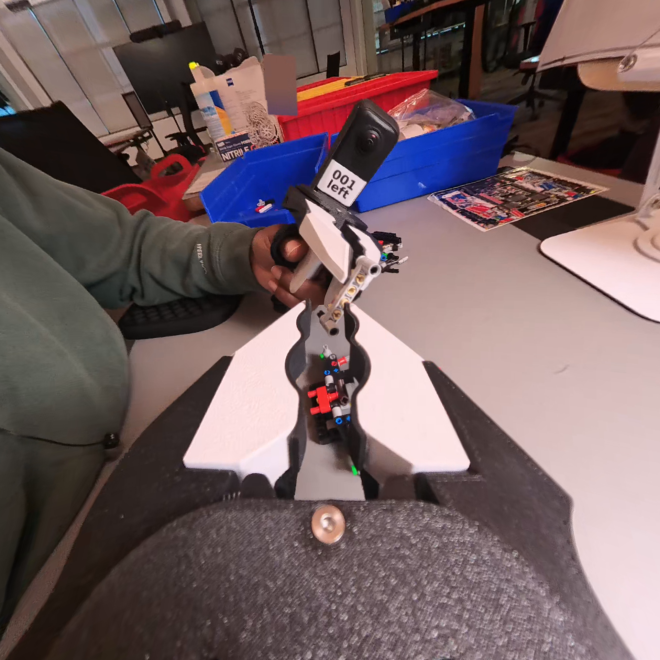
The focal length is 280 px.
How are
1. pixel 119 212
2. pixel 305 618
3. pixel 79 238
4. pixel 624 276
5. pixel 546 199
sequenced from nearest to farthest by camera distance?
pixel 305 618 → pixel 624 276 → pixel 79 238 → pixel 119 212 → pixel 546 199

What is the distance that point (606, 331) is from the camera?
9.67 inches

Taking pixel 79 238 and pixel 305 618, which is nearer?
pixel 305 618

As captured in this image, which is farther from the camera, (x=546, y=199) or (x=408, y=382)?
(x=546, y=199)

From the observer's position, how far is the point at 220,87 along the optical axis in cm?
99.0

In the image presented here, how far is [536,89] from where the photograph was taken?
2864mm

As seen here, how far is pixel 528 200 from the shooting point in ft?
1.43

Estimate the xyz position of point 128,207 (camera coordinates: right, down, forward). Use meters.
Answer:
(-0.578, -0.352, 0.793)

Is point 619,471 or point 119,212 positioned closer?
point 619,471

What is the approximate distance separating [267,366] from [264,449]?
0.099ft

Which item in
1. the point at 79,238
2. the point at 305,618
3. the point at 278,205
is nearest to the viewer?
the point at 305,618

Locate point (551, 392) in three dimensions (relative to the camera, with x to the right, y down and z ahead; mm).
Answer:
(175, 49, 219)

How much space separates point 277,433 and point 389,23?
431.3cm

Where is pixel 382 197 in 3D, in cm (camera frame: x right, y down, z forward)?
(9.8, -24.5, 51.2)

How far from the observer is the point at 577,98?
1747mm

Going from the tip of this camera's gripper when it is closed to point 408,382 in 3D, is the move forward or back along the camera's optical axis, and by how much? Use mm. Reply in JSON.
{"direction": "back", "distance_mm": 68}

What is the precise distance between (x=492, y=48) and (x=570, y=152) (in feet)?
8.03

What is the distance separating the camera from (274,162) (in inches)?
26.20

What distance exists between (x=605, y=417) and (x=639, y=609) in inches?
4.21

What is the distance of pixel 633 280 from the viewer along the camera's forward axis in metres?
0.28

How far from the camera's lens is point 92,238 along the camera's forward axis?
12.89 inches

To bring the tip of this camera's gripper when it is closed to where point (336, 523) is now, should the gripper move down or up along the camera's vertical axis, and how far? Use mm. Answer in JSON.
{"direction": "down", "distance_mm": 51}

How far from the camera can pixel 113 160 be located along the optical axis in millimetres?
1076

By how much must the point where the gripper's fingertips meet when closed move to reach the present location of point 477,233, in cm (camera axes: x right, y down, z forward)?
(21.2, -12.3, 24.5)

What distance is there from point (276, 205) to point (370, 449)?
697mm

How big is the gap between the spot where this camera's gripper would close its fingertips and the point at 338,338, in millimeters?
159

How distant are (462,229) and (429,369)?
39.9cm
